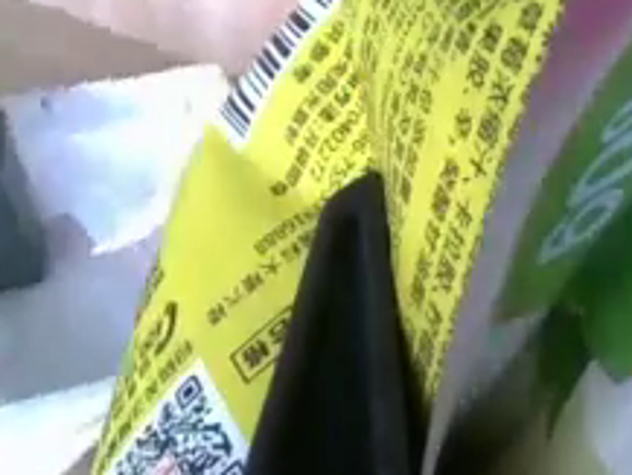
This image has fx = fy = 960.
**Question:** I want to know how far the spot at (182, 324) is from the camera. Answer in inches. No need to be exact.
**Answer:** 5 inches

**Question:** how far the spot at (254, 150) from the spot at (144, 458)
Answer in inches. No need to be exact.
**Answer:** 2 inches

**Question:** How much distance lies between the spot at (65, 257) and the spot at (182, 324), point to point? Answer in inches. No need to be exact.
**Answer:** 19 inches

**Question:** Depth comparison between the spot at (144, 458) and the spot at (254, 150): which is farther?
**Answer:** The spot at (254, 150)

